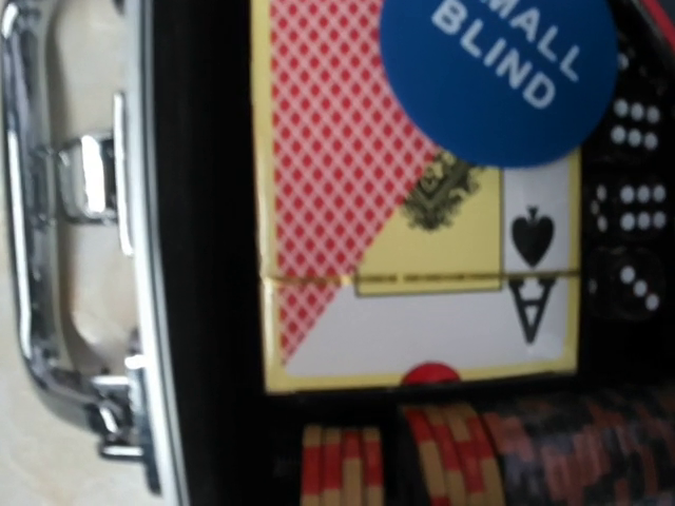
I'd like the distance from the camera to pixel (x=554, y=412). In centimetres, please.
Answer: 10.2 centimeters.
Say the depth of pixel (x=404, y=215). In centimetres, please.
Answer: 10.0 centimeters.
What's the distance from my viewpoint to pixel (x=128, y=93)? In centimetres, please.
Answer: 8.8 centimeters.
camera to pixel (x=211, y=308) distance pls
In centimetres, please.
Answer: 9.2 centimeters.
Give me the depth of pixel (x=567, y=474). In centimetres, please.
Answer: 9.2 centimeters.
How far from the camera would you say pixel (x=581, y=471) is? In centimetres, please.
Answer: 9.2 centimeters.
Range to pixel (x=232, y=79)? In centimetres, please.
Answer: 9.6 centimeters.
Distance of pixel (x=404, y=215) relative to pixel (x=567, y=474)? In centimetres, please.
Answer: 5.8 centimeters.
